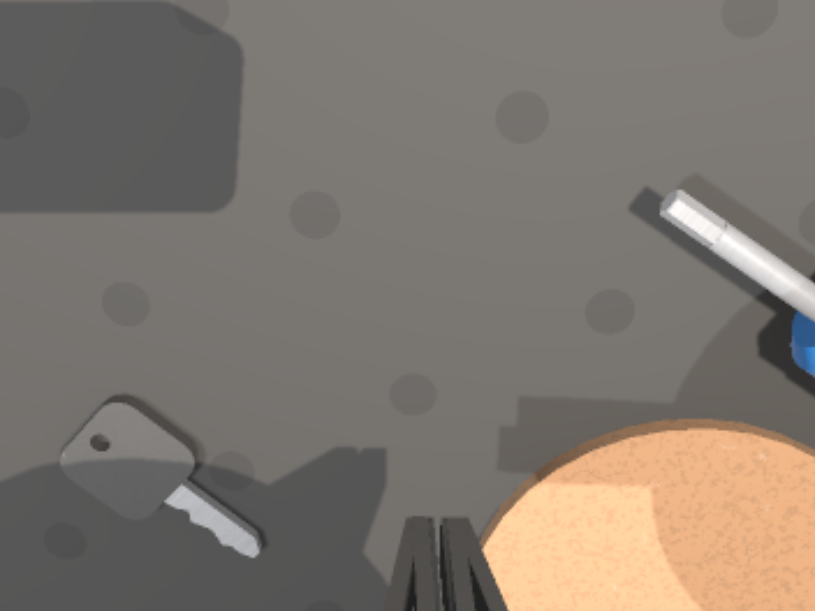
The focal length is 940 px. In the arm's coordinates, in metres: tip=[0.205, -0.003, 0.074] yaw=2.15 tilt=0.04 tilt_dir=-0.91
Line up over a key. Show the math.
Key: pixel (147, 470)
Spot straight below the gripper: (432, 401)
Error right in the image: about -0.056 m
Error up in the image: about -0.016 m
Image right, in the arm's axes = (cos(yaw), sin(yaw)) = (cos(2.15), sin(2.15)) = (-0.547, 0.837)
Image up, in the arm's axes = (-sin(yaw), cos(yaw)) = (-0.837, -0.547)
Move = error right * image right + error up * image up = -0.056 * (-0.547, 0.837) + (-0.016) * (-0.837, -0.547) = (0.044, -0.038) m
Goal = tip + move = (0.205, -0.003) + (0.044, -0.038) = (0.249, -0.041) m
Length of the move = sqrt(0.044^2 + (-0.038)^2) = 0.058 m
Lined up before the move (within 0.02 m)? 0.058 >= 0.02, so no
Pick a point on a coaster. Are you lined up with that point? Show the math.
Coaster: pixel (693, 591)
Spot straight below the gripper: (432, 401)
Error right in the image: about 0.055 m
Error up in the image: about -0.041 m
Image right, in the arm's axes = (cos(yaw), sin(yaw)) = (cos(2.15), sin(2.15)) = (-0.547, 0.837)
Image up, in the arm's axes = (-sin(yaw), cos(yaw)) = (-0.837, -0.547)
Move = error right * image right + error up * image up = 0.055 * (-0.547, 0.837) + (-0.041) * (-0.837, -0.547) = (0.004, 0.068) m
Goal = tip + move = (0.205, -0.003) + (0.004, 0.068) = (0.209, 0.065) m
Length of the move = sqrt(0.004^2 + 0.068^2) = 0.068 m
Lined up (within 0.02 m)? 0.068 >= 0.02, so no
